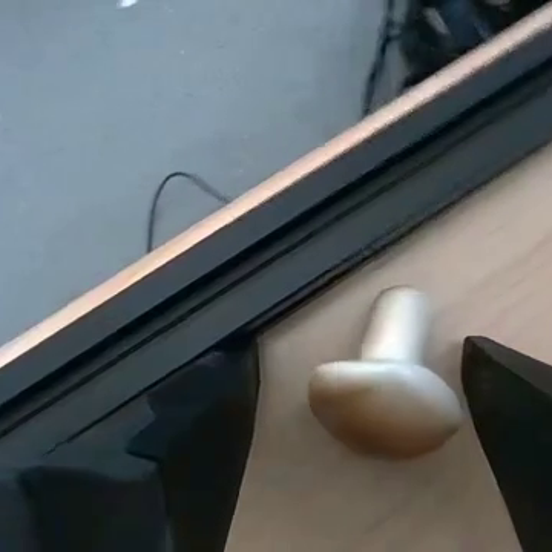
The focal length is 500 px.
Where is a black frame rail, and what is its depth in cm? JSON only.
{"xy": [281, 262], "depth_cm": 10.4}
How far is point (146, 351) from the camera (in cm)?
10.1
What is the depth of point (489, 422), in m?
0.10
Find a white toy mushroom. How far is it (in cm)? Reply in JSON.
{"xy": [382, 394], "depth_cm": 9.1}
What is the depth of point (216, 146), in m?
1.07
